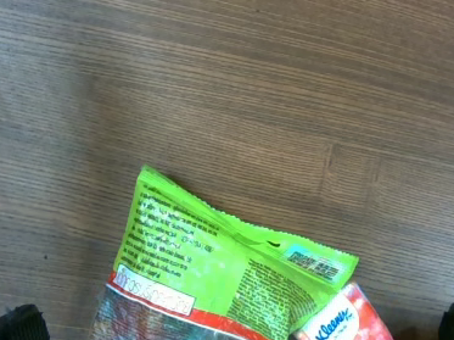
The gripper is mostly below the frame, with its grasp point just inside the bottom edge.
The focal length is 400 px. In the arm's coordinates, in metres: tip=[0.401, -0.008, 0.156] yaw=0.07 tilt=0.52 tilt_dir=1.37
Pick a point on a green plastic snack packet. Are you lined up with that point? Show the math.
Green plastic snack packet: at (222, 282)
Where the gripper would land: (209, 255)
Error right in the image ~ 0.008 m
Error up in the image ~ -0.016 m
Image right, in the arm's axes = (cos(yaw), sin(yaw)) = (cos(0.07), sin(0.07)) = (0.998, 0.070)
Image up, in the arm's axes = (-sin(yaw), cos(yaw)) = (-0.070, 0.998)
Move = error right * image right + error up * image up = 0.008 * (0.998, 0.070) + (-0.016) * (-0.070, 0.998) = (0.009, -0.015) m
Target = tip + move = (0.401, -0.008) + (0.009, -0.015) = (0.410, -0.023) m
Distance to move = sqrt(0.009**2 + (-0.015)**2) = 0.017 m
Lined up (within 0.02 m)? 0.017 < 0.02, so yes
